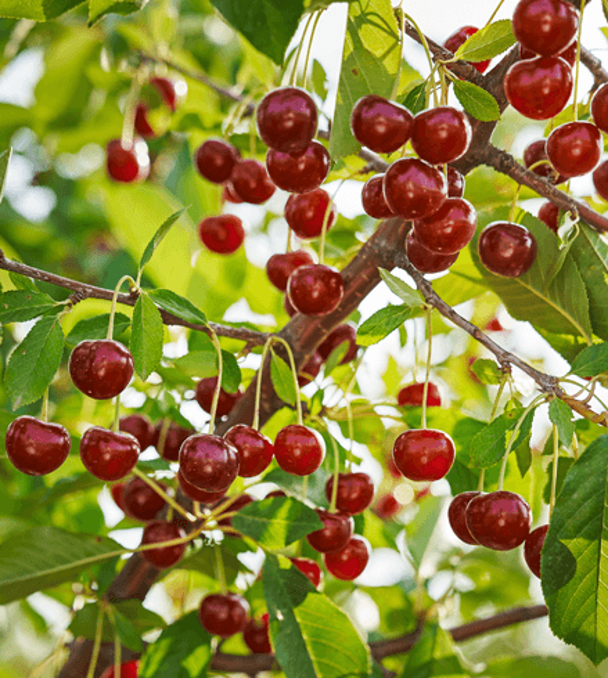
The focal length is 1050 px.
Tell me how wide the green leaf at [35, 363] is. Approximately 0.014 metres
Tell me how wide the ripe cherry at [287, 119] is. Approximately 0.020 metres
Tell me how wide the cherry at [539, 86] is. Approximately 0.020 metres
